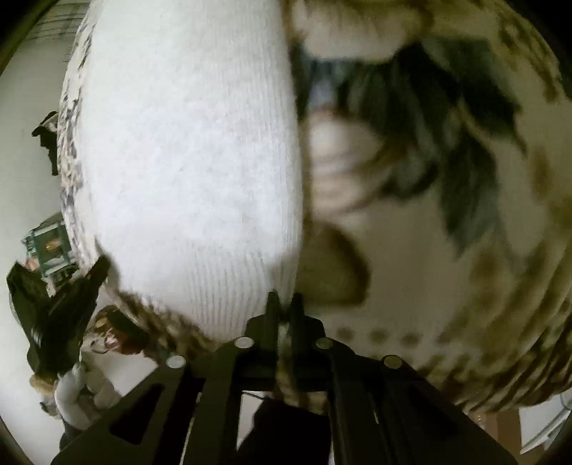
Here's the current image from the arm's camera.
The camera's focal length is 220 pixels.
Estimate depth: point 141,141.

Approximately 0.136 m.

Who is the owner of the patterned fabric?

The photo cannot show that.

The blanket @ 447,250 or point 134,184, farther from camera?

Point 134,184.

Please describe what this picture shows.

A black gripper reaches toward a pale, ribbed piece of cloth lying on a beige fabric with a dark leaf pattern, with part of another black gripper visible at the left.

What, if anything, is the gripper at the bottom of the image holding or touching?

It appears to be touching the pale cloth's edge.

